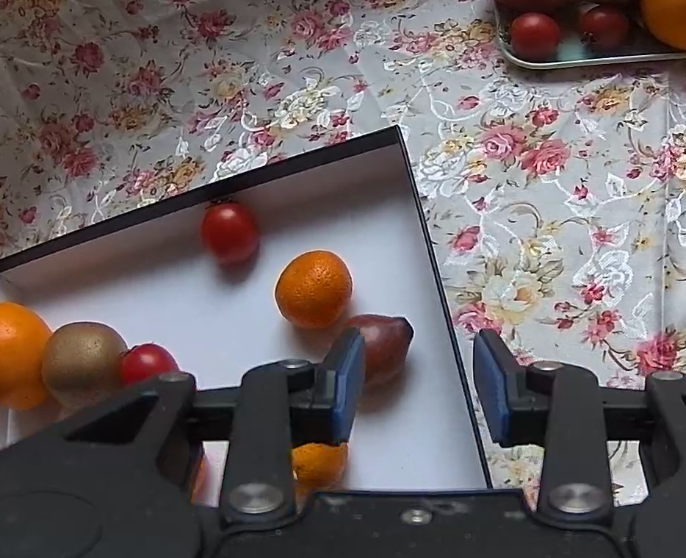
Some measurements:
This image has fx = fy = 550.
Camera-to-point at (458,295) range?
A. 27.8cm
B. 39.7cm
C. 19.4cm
A. 27.8cm
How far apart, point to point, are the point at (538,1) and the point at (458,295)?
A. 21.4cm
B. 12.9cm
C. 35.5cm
A. 21.4cm
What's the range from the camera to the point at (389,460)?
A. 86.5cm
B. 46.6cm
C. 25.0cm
C. 25.0cm
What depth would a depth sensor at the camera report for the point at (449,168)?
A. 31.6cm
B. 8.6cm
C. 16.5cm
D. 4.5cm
A. 31.6cm
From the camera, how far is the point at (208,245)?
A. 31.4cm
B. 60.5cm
A. 31.4cm
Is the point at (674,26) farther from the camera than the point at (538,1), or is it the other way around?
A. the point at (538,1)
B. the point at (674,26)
A. the point at (538,1)
